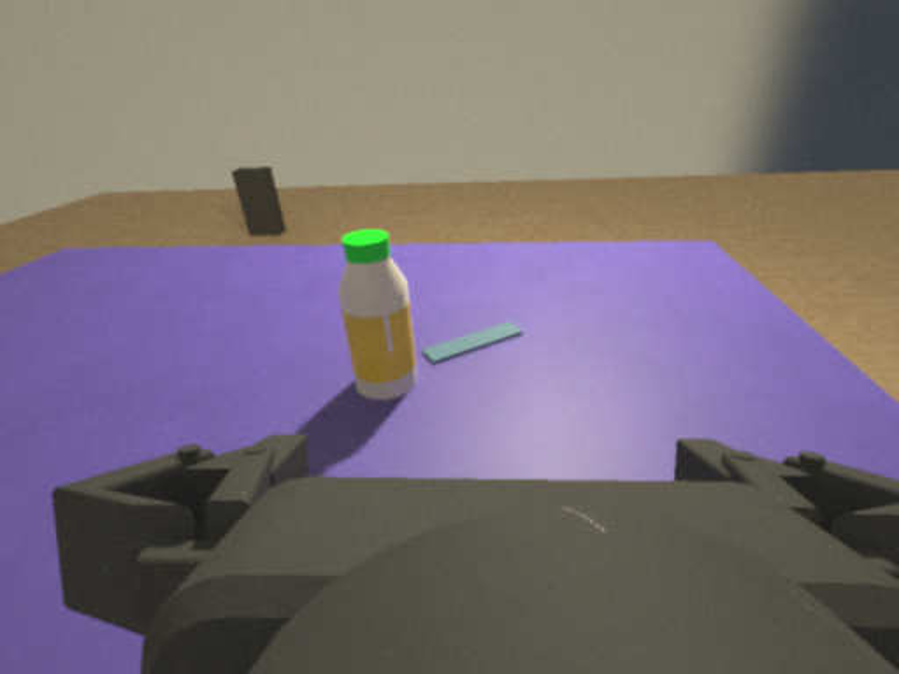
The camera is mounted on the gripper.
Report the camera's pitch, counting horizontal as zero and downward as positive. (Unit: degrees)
31
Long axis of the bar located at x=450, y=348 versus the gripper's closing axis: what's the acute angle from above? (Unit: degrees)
29
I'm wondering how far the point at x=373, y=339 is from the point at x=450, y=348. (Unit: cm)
9.3
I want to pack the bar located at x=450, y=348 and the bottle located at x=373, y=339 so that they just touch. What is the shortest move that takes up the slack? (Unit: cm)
1.7
